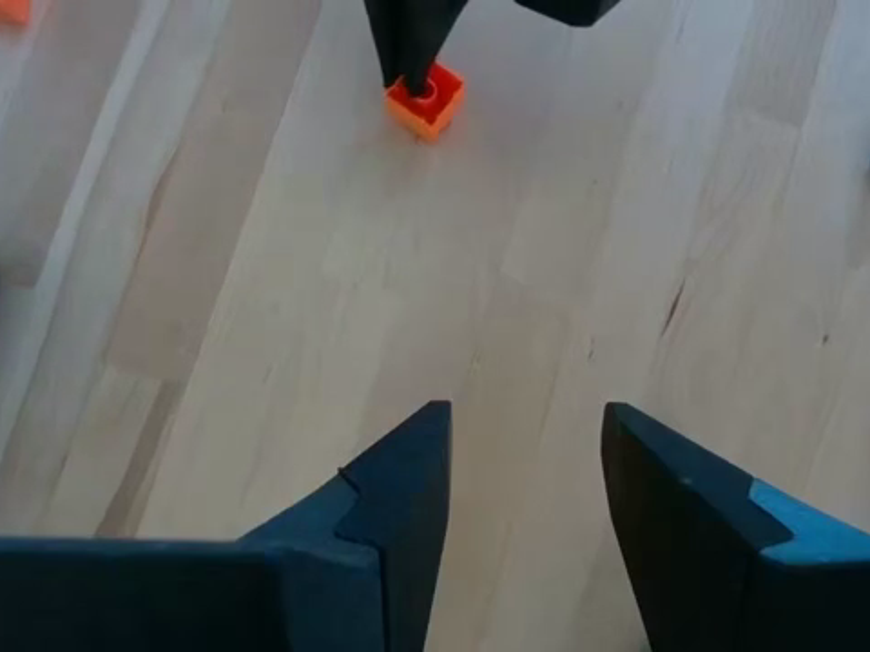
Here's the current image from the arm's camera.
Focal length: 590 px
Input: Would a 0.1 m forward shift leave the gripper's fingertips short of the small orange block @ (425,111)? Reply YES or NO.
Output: YES.
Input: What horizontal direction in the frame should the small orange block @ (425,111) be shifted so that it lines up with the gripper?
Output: Right.
